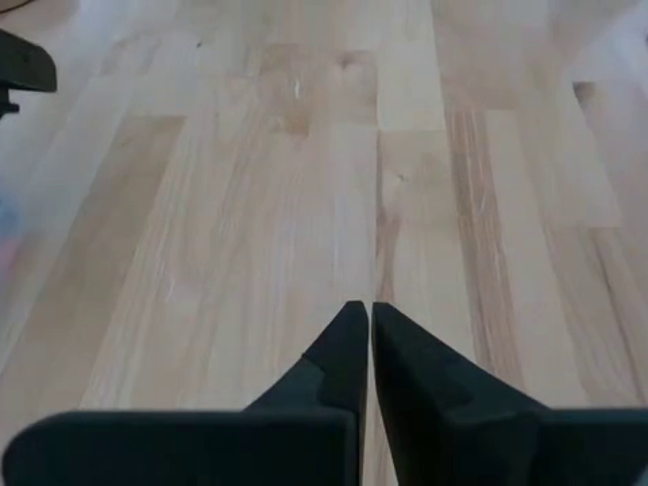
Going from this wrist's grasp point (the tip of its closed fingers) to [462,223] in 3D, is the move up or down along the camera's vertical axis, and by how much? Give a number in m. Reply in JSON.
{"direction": "up", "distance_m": 0.031}

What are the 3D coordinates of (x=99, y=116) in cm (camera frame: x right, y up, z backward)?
(-16.8, 9.5, -32.9)

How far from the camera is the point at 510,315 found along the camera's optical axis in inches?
8.49

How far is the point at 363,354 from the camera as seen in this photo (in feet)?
0.254

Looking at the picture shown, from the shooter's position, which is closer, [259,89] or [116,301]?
[116,301]

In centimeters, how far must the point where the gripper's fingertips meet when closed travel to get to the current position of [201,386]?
12.9

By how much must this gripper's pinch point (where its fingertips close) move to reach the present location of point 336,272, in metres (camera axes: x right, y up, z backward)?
(-0.005, 0.004, -0.128)

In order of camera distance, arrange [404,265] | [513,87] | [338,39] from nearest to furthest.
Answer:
[404,265]
[513,87]
[338,39]

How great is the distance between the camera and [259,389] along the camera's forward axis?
0.204 m

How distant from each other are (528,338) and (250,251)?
0.498 feet

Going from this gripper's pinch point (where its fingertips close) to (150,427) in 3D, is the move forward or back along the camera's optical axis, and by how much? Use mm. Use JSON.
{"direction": "back", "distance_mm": 74}

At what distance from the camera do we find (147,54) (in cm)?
37.2

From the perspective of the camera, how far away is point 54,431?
3.5 cm

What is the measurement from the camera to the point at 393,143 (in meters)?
0.290

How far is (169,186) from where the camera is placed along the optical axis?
28.3 cm

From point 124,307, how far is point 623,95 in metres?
0.354

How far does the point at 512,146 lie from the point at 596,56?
129 mm

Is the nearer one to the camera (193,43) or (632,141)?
(632,141)

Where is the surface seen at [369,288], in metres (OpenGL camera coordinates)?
(0.024, -0.024, -0.231)

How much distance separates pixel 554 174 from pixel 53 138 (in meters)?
0.344

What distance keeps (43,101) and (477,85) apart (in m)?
0.334

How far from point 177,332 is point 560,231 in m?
0.215

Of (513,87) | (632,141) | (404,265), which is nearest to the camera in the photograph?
(404,265)

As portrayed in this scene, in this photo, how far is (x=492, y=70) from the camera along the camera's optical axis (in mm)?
329

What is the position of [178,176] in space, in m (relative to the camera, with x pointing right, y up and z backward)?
(-0.095, 0.044, -0.288)

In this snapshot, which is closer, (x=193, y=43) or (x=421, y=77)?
(x=421, y=77)

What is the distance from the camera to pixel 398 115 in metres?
0.307
